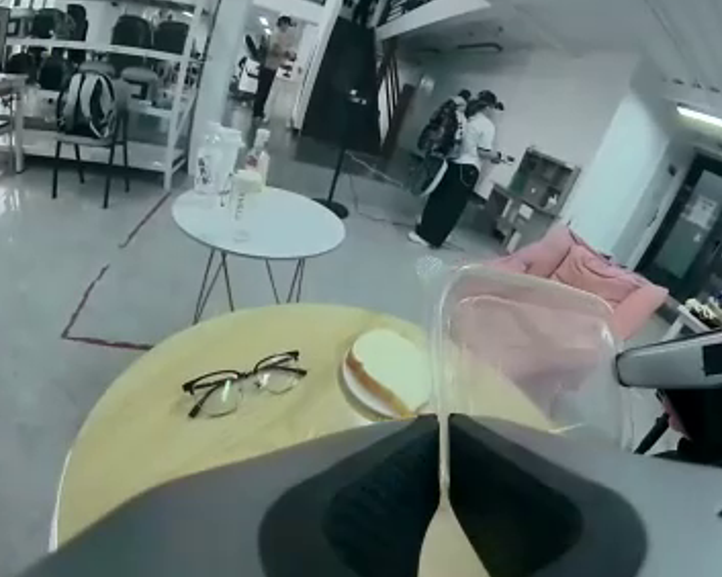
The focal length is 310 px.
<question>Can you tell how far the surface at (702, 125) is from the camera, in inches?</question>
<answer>Approx. 87.5 inches.</answer>
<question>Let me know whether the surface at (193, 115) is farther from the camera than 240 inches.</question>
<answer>No.</answer>
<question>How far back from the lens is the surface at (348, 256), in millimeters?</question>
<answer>Approx. 2287 millimeters.</answer>
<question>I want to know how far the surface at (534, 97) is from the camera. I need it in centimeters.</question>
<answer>Approx. 319.6 centimeters.</answer>
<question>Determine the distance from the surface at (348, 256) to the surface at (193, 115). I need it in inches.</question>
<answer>Approx. 78.5 inches.</answer>
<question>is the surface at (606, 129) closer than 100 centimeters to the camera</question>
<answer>No.</answer>
